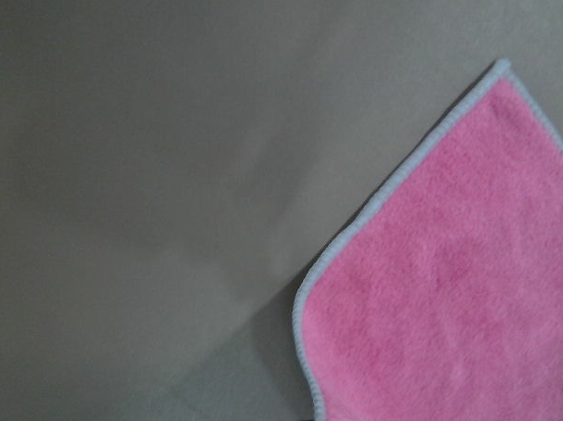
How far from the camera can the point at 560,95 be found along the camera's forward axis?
0.748 feet

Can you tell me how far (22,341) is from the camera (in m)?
0.19

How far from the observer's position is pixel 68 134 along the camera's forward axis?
7.06 inches

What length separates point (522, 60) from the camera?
219 millimetres

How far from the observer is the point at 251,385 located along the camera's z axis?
8.58 inches

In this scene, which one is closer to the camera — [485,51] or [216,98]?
[216,98]

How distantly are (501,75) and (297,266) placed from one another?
5.52 inches

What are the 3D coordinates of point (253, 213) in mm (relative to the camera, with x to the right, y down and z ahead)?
(-13, 2, 202)

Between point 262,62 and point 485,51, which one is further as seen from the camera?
point 485,51

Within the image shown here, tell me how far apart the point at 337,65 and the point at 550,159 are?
12.9 cm

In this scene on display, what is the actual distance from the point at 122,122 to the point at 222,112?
4.2cm

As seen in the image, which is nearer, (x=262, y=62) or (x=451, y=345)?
(x=262, y=62)

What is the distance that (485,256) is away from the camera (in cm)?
23.2

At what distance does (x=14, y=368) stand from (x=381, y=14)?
9.06 inches

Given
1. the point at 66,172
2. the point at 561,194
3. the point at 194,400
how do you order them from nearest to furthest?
the point at 66,172, the point at 194,400, the point at 561,194

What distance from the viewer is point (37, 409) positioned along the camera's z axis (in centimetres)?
19.6

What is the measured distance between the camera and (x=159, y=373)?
0.21m

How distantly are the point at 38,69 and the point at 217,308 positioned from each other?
0.13m

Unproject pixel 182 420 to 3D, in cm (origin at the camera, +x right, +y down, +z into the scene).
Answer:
(-4.9, 10.4, 21.3)

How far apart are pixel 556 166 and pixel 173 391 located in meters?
0.23

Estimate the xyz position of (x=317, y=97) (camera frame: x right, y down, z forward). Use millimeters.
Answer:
(17, -52, 199)

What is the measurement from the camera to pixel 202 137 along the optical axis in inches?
7.54

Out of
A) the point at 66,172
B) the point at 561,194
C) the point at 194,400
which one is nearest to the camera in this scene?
the point at 66,172
